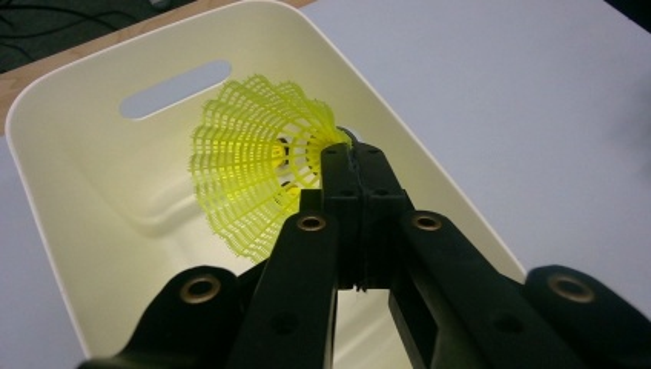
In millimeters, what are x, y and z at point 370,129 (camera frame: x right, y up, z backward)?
(30, 36, -218)

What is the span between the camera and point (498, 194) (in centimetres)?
34.5

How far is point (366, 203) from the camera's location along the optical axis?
8.9 cm

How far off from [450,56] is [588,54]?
194mm

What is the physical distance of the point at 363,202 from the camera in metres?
0.09

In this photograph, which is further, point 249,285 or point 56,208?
point 56,208

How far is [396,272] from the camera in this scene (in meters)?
0.09

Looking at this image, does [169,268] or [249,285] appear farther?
[169,268]

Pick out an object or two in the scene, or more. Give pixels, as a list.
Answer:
- shuttlecock [249, 176]

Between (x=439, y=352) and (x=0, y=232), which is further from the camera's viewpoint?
(x=0, y=232)

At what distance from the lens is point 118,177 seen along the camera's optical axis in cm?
25.9

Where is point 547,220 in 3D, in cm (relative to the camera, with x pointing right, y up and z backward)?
(22.7, -3.6, -33.8)

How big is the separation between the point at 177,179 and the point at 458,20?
403mm

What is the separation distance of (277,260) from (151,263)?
10.39 inches

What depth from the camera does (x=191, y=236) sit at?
11.76 inches

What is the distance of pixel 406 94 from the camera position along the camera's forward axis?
38.6 centimetres

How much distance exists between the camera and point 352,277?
9.2 cm

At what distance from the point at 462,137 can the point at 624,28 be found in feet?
1.08
